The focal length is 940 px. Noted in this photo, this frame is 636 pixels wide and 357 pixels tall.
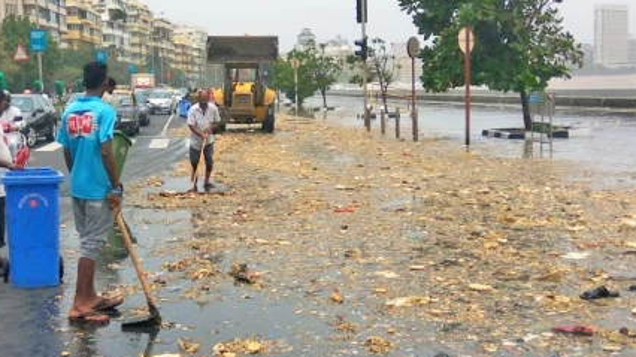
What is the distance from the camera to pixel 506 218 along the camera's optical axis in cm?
1202

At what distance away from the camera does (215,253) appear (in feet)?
32.8

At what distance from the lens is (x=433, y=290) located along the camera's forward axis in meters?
8.11

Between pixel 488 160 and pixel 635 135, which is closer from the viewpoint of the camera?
pixel 488 160

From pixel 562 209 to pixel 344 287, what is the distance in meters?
5.41

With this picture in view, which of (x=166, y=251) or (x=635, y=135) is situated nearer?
(x=166, y=251)

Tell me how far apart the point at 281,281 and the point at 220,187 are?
24.9ft

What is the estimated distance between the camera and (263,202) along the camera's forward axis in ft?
46.0

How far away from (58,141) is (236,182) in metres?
9.46

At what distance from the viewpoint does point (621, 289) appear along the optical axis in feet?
26.6

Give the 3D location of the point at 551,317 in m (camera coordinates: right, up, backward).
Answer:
(1.72, -1.03, -7.17)

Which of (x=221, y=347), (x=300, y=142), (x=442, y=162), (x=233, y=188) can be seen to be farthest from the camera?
(x=300, y=142)

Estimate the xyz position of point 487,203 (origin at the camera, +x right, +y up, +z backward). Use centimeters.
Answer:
(235, -36, -1350)

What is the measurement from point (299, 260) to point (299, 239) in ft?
3.91

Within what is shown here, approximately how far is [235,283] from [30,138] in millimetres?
18596

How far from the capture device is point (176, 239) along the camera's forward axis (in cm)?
1091

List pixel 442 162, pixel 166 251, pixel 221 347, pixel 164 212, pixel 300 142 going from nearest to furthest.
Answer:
pixel 221 347 → pixel 166 251 → pixel 164 212 → pixel 442 162 → pixel 300 142

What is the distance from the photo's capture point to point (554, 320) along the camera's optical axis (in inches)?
279

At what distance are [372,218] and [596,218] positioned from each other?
2.71 meters

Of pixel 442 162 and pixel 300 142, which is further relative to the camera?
pixel 300 142

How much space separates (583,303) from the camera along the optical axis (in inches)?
299

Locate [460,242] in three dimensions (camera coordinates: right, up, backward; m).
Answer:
(1.53, -0.70, -10.41)

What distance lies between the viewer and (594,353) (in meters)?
6.28
